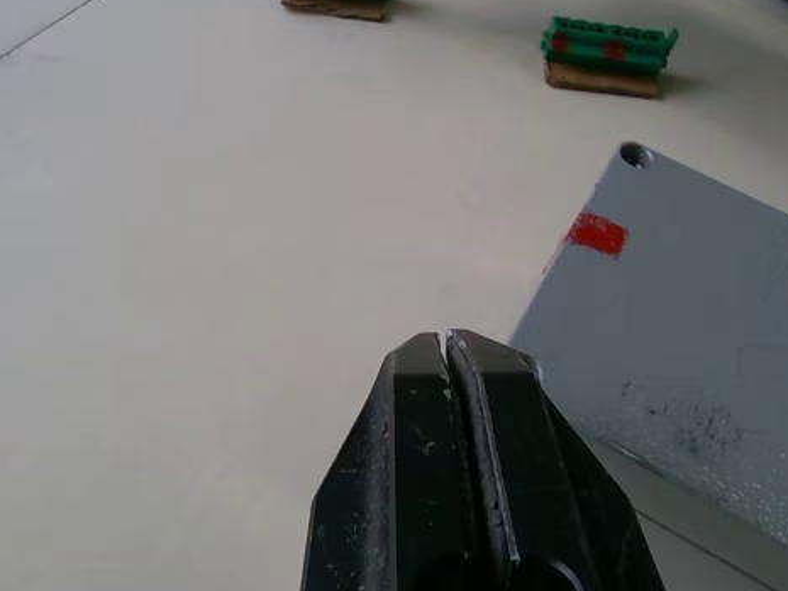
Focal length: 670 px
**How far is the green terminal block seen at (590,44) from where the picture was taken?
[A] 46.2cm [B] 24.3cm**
[B] 24.3cm

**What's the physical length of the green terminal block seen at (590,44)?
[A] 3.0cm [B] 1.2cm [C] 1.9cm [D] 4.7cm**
[D] 4.7cm

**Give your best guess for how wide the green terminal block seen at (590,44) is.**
1.6cm

